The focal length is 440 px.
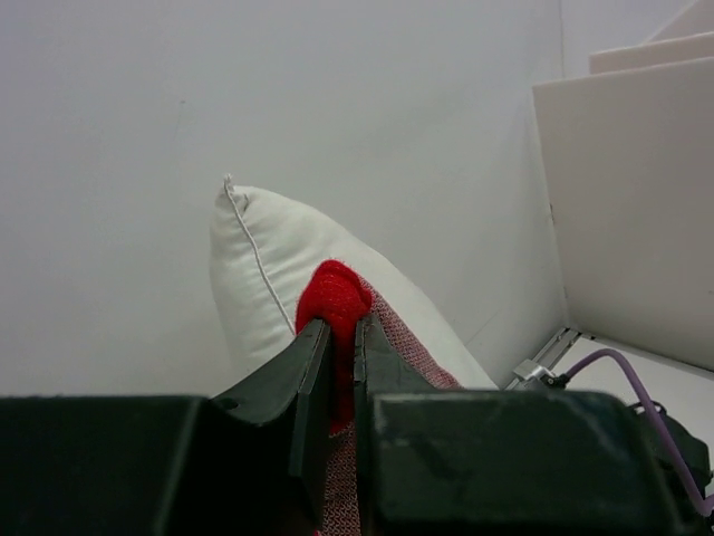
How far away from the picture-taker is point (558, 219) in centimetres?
91.7

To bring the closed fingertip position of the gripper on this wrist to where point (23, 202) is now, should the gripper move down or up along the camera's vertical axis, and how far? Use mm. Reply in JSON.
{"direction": "up", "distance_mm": 79}

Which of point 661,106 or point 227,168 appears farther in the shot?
point 661,106

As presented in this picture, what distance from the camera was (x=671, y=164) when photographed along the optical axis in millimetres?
708

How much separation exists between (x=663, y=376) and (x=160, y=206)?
0.902m

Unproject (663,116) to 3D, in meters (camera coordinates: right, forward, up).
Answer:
(0.479, 0.680, 0.248)

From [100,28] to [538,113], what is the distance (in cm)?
73.2

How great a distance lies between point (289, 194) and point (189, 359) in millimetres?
227

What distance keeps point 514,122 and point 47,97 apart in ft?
2.335

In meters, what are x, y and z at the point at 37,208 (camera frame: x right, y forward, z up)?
(-0.288, 0.384, 0.059)

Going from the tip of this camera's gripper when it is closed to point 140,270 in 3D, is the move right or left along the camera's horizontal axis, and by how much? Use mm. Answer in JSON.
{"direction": "left", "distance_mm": 221}

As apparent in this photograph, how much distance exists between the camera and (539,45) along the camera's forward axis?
805 mm

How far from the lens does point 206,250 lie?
48.7cm

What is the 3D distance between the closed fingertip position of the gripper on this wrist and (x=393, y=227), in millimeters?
520

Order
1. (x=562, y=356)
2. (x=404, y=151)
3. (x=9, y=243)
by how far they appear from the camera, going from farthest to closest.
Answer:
(x=562, y=356), (x=404, y=151), (x=9, y=243)

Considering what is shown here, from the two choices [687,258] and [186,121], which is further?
[687,258]

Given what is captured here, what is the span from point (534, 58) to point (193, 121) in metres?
0.655

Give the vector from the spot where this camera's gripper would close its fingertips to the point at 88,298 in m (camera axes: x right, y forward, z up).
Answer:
(-0.260, 0.274, -0.008)

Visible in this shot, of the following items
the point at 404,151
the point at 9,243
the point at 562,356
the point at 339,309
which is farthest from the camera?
the point at 562,356

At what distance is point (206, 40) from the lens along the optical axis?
44.5 centimetres

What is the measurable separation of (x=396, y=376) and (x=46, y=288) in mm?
431

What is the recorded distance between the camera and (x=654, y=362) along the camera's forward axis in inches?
33.50

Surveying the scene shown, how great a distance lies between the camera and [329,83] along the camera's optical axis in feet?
1.789

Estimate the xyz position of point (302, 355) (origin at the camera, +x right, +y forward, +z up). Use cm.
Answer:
(-1.4, 10.3, -1.9)

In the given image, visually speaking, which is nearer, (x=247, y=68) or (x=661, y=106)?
(x=247, y=68)

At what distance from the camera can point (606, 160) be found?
78.0cm

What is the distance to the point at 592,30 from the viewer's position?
904mm
